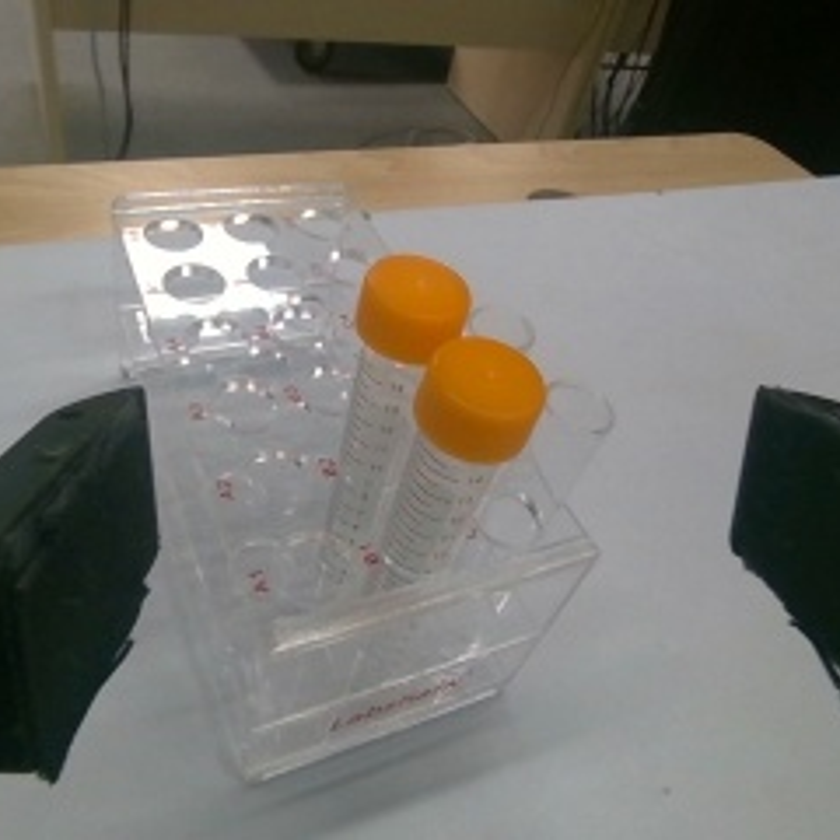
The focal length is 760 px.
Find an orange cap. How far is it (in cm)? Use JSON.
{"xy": [477, 404], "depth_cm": 12.4}
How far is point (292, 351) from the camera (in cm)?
20.2
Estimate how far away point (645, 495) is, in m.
0.285
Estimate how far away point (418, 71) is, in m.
2.345
